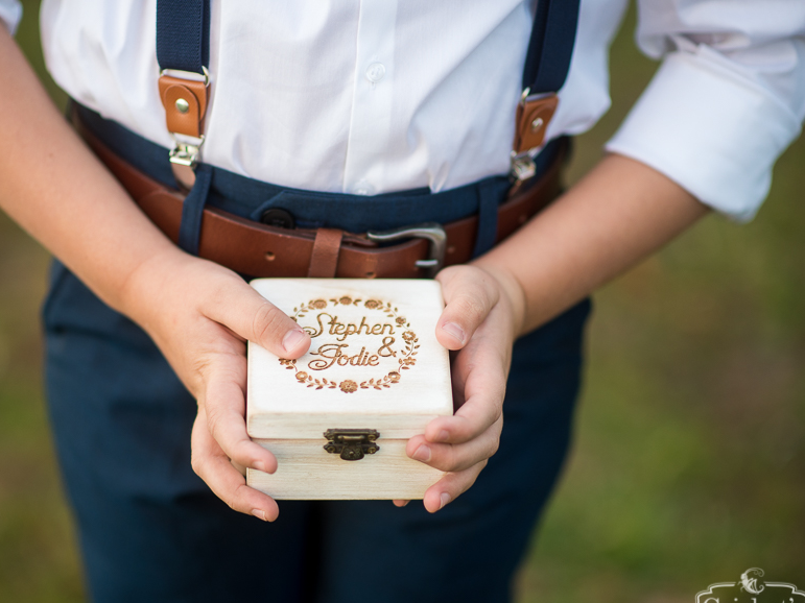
Input: What is the direct line distance between the silver belt buckle seen at (419, 234) and the shirt cuff seen at (708, 134)?
Output: 0.161 metres
Input: is the wooden ring box closer than 0.3 metres to the camera
Return a boolean.
Output: false
Input: How far away from the viewer does the surface at (420, 139) sit?
Output: 0.450 metres
